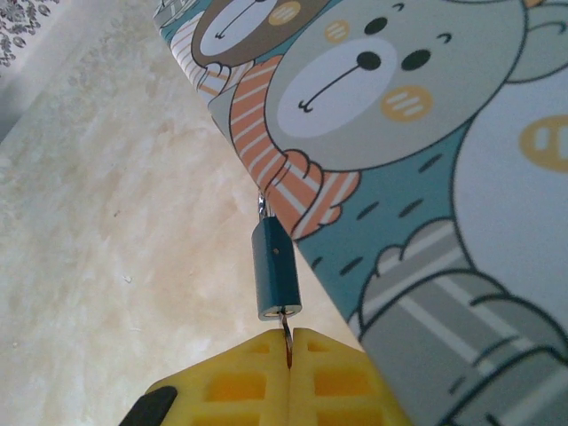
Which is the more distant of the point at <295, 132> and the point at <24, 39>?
the point at <24, 39>
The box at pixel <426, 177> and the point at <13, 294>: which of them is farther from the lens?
the point at <13, 294>
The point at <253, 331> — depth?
13.5 cm
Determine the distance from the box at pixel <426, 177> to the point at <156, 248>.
16.7 cm
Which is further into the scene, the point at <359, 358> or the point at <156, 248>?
the point at <156, 248>
